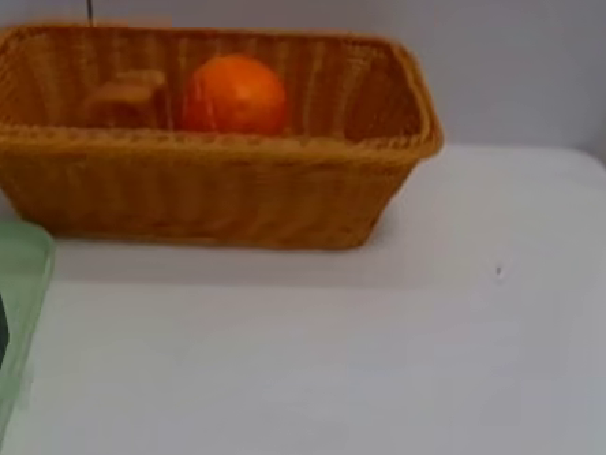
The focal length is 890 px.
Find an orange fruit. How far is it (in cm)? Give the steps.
Position in the image: (238, 103)
Edges: (186, 91), (285, 96)
Apparent size = √((285 - 186)² + (96 - 91)²) = 99 px
Physical size ≈ 6.5 cm
Depth = focal length × physical size / apparent size = 890 × 6.5 / 99 = 58.4 cm
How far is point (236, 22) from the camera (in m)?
0.638
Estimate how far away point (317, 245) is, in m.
0.561
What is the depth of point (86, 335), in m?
0.479
